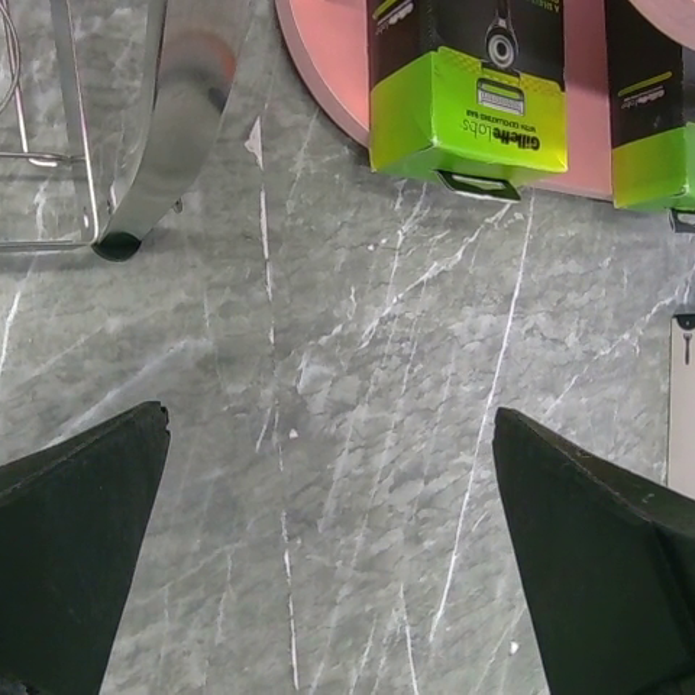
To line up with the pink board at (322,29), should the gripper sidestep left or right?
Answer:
left
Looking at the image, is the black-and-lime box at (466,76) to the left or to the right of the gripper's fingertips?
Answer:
right
